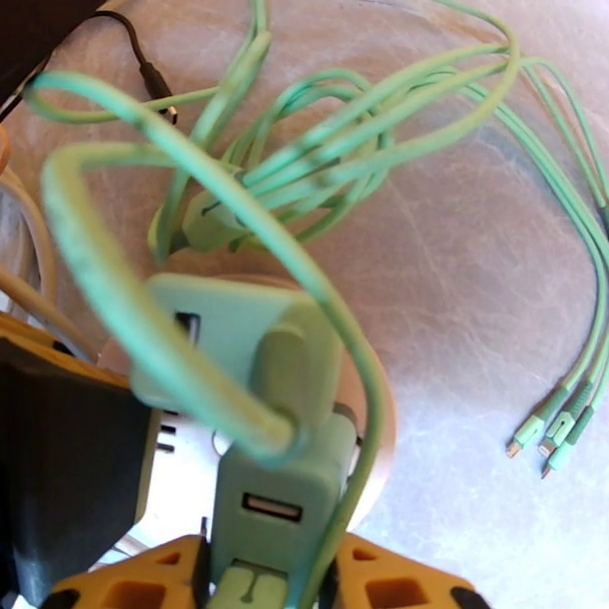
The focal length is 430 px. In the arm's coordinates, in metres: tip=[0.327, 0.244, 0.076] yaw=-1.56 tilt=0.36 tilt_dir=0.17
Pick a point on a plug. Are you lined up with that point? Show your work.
Plug: pixel (238, 312)
Where the gripper would land: (271, 535)
Error right in the picture ≈ -0.005 m
Error up in the picture ≈ 0.052 m
Picture right, in the arm's axes = (cos(yaw), sin(yaw)) = (cos(-1.56), sin(-1.56)) = (0.011, -1.000)
Picture up, in the arm's axes = (-sin(yaw), cos(yaw)) = (1.000, 0.011)
Move = error right × picture right + error up × picture up = -0.005 × (0.011, -1.000) + 0.052 × (1.000, 0.011) = (0.052, 0.006) m
Target = tip + move = (0.327, 0.244) + (0.052, 0.006) = (0.379, 0.250) m
Length of the move = √(0.052² + 0.006²) = 0.052 m
Lined up (within 0.02 m)? 0.052 ≥ 0.02, so no
